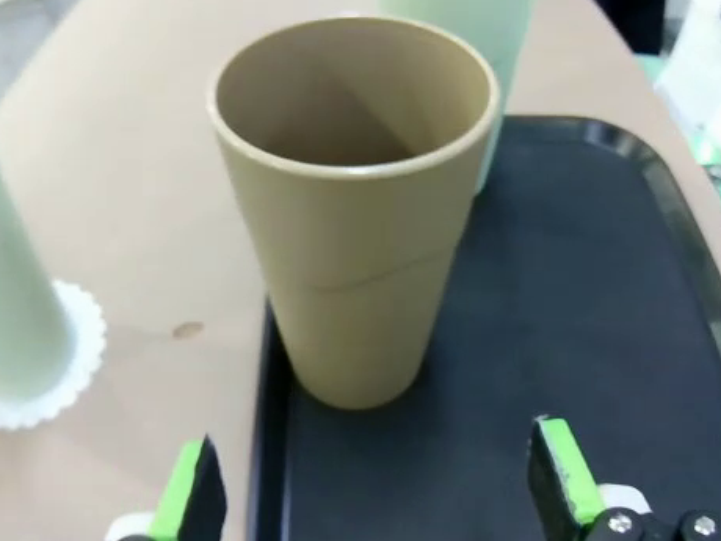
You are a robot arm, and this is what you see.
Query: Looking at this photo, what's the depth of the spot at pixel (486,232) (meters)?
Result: 0.332
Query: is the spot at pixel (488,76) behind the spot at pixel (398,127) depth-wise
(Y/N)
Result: N
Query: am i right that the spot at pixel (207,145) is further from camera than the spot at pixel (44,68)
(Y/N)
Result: N
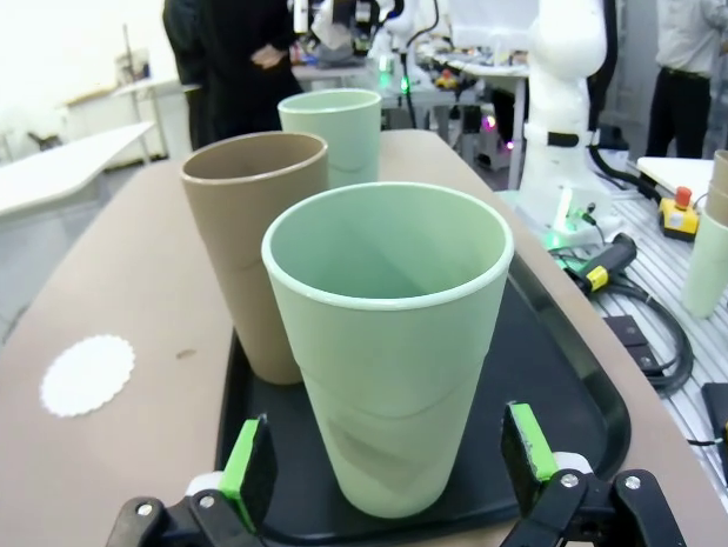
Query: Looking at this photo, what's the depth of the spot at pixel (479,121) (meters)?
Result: 2.132
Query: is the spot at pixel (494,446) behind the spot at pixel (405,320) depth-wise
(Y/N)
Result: Y
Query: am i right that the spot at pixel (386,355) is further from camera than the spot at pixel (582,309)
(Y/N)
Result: N
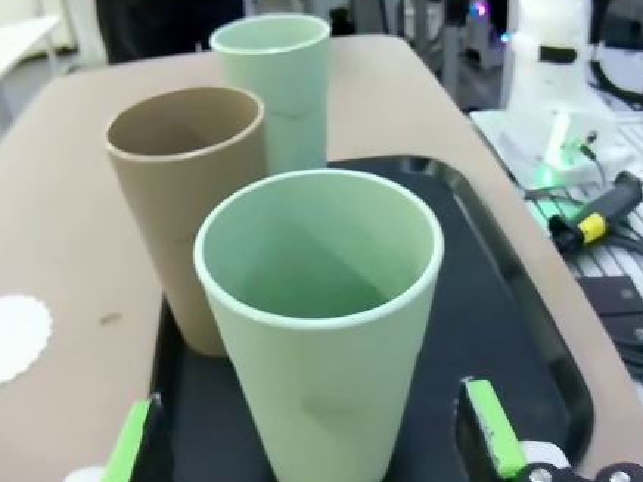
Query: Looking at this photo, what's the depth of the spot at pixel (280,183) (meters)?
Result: 0.216
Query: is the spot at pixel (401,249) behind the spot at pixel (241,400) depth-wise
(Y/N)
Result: N
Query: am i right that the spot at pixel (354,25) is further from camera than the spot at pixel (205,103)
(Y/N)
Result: Y
